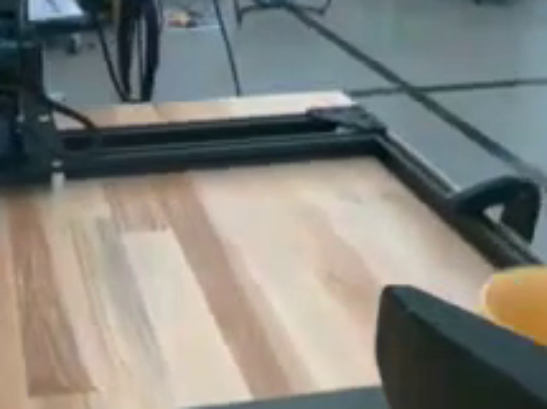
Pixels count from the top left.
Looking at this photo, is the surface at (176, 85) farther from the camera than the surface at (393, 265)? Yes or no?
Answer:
yes
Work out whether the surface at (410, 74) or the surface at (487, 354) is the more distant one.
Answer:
the surface at (410, 74)
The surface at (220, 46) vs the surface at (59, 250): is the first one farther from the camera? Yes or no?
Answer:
yes
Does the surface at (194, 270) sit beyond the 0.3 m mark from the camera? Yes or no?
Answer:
yes
